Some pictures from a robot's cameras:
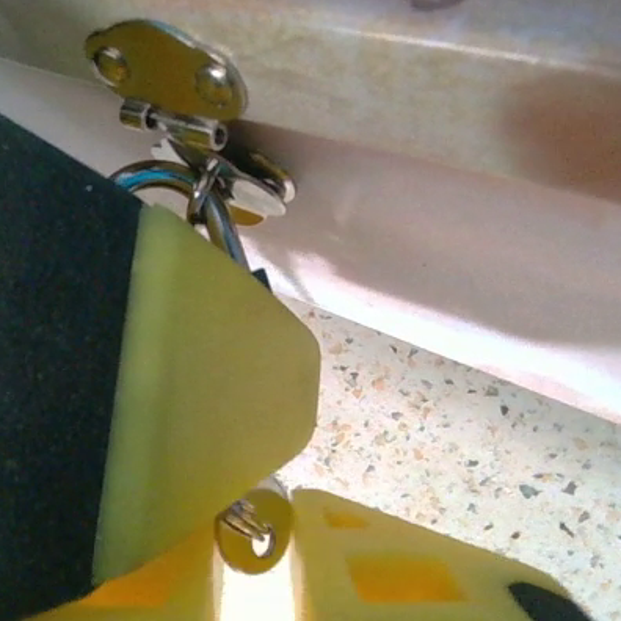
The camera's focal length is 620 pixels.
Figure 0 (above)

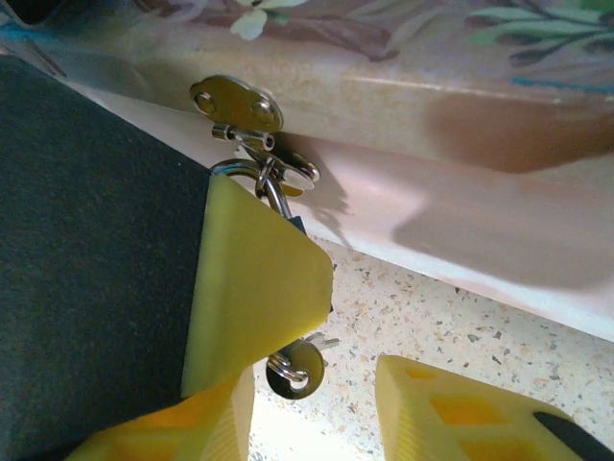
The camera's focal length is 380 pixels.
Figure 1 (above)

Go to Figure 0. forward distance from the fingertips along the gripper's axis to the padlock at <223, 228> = 23 mm.
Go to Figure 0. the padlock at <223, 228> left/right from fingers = 5 mm left.
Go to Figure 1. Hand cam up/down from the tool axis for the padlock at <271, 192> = Up.
